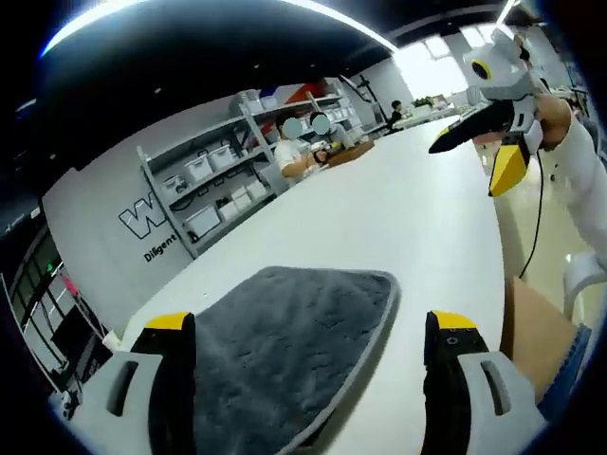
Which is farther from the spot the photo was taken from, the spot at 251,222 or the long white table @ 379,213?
the spot at 251,222

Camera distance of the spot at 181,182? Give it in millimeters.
1945 mm

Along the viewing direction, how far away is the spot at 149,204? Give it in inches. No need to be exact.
80 in

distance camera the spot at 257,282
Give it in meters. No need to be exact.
0.38 m

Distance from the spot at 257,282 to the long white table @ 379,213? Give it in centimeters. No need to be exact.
29 cm

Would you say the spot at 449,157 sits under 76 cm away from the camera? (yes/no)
yes

